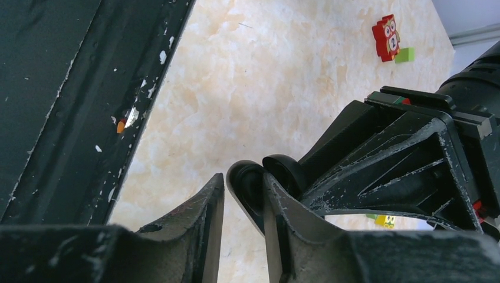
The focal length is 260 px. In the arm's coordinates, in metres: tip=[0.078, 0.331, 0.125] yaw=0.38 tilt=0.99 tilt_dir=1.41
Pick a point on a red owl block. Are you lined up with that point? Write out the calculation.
Red owl block: at (386, 35)
Where the gripper would land if lowered vertically: (243, 178)
Offset right in the image ≈ 0.370 m
Offset up in the image ≈ 0.188 m
Image right, in the arm's axes = (cos(yaw), sin(yaw)) = (cos(0.38), sin(0.38)) = (0.929, 0.371)
Image up, in the arm's axes = (-sin(yaw), cos(yaw)) = (-0.371, 0.929)
Move = offset right × image right + offset up × image up = 0.370 × (0.929, 0.371) + 0.188 × (-0.371, 0.929) = (0.274, 0.312) m
Target = tip + move = (0.078, 0.331) + (0.274, 0.312) = (0.352, 0.643) m
Length of the move = √(0.274² + 0.312²) = 0.415 m
Lined up (within 0.02 m)? 0.415 ≥ 0.02, so no
